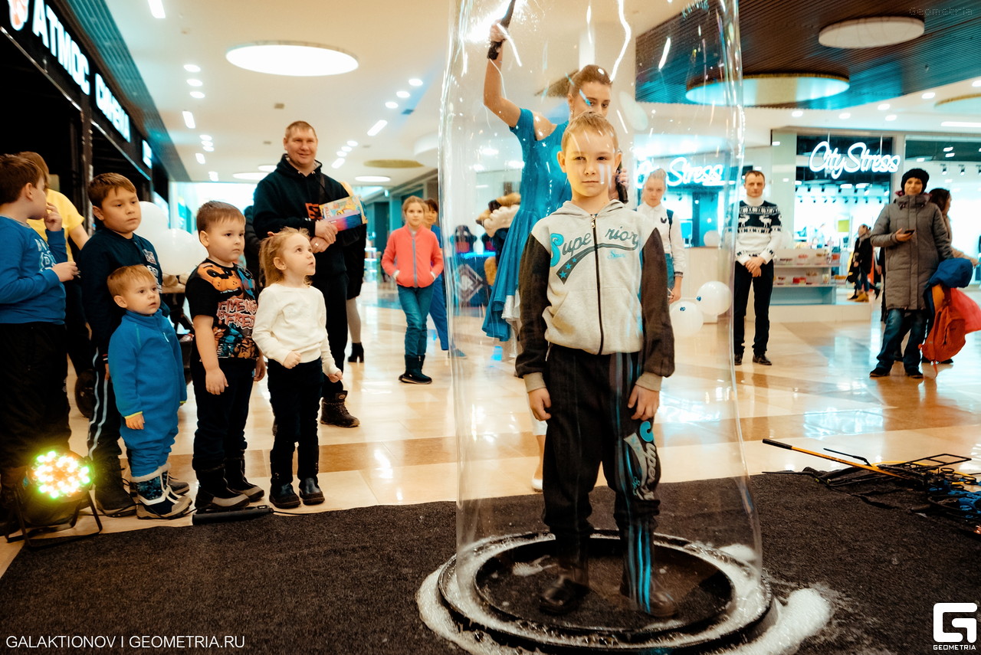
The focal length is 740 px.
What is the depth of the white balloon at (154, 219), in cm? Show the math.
Endpoints: (151, 202), (151, 242)
Actual span ~ 25.4 cm
Apparent span = 242 - 202 = 40 px
Depth = focal length * actual span / apparent span = 740 * 25.4 / 40 = 469.9 cm
